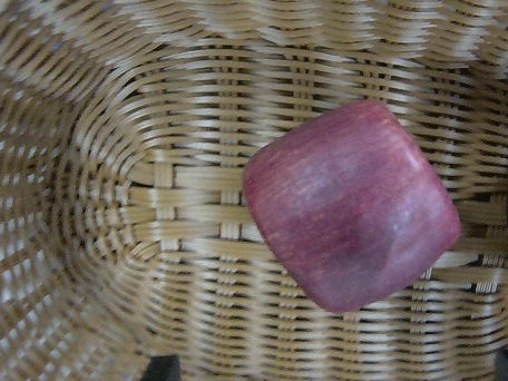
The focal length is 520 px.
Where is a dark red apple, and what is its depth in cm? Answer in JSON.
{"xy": [352, 208], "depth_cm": 17.1}
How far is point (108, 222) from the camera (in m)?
0.238
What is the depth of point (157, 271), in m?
0.243
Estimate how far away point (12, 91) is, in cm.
19.8
